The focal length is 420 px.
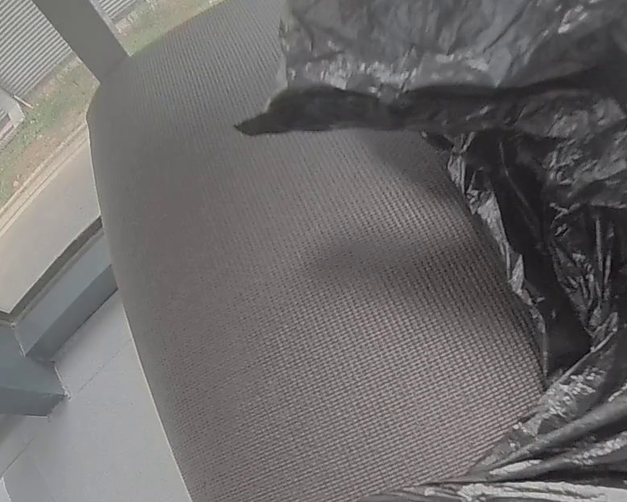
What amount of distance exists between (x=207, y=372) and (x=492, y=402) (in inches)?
3.96

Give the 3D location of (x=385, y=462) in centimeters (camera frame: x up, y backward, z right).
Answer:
(-6.5, -11.6, 2.2)

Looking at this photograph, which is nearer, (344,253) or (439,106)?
(439,106)

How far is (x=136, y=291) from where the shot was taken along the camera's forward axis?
0.576 feet

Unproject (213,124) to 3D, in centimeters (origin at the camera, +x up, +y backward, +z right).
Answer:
(6.0, -19.7, -4.6)

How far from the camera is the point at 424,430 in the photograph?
0.118m

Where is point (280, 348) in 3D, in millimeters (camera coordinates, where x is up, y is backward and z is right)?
(-33, -142, -12)

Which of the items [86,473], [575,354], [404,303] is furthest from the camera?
[86,473]

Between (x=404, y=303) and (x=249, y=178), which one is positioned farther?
(x=249, y=178)

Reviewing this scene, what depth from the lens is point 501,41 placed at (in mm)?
73

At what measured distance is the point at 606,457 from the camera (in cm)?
7.0

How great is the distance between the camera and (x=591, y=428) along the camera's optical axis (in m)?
0.075

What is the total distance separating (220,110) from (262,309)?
10.4 cm

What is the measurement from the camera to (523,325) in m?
0.124

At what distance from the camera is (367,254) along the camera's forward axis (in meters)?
0.148

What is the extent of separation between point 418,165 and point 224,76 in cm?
11.3

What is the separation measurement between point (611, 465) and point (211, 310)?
138 mm

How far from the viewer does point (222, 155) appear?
187mm

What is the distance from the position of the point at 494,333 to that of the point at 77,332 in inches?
29.35

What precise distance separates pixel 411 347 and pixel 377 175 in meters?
0.067

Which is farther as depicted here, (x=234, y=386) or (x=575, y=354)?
(x=234, y=386)

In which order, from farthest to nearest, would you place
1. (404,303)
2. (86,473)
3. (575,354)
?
(86,473) → (404,303) → (575,354)

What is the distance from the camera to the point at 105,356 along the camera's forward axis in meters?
0.662
